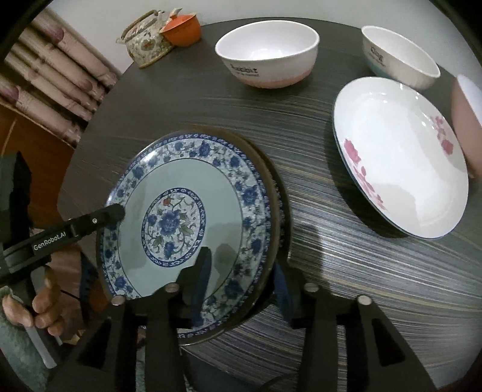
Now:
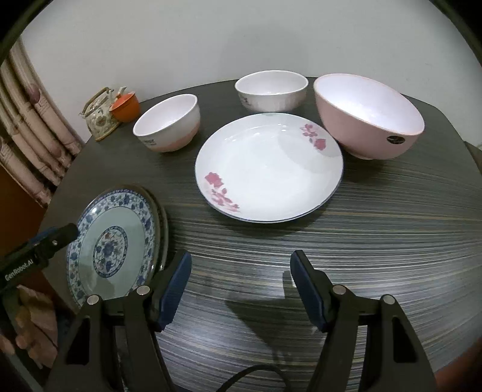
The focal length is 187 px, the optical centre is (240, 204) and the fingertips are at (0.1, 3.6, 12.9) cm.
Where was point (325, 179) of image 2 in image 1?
[451, 192]
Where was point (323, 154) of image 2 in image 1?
[449, 160]
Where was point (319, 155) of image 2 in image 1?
[445, 159]
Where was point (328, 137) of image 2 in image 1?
[456, 143]
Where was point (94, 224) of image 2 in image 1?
[145, 181]
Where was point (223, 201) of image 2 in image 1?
[367, 187]
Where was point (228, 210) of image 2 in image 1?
[376, 203]
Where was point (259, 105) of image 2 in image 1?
[395, 71]
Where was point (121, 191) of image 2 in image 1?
[195, 137]
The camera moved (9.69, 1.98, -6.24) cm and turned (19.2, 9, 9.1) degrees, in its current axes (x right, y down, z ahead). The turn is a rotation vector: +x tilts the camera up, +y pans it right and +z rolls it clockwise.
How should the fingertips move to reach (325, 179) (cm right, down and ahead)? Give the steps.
Match in image 1: (451, 192)
Lens distortion: too large to triangulate
Depth ≈ 18.4 cm
Right of the camera ≈ 9.1 cm
Down from the camera ≈ -2.7 cm
From the fingertips = (right, down, depth) - fingertips = (9.1, -2.7, 18.4) - (0.1, 3.6, 12.9) = (9.0, -6.3, 5.5) cm
Between the fingers? no
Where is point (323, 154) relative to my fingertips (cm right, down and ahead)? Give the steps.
Match in image 1: (449, 160)
Lens distortion: too large to triangulate
Depth ≈ 20.4 cm
Right of the camera ≈ 10.0 cm
Down from the camera ≈ -6.0 cm
From the fingertips = (right, down, depth) - fingertips = (10.0, -6.0, 20.4) - (0.1, 3.6, 12.9) = (9.9, -9.6, 7.5) cm
Between the fingers? no
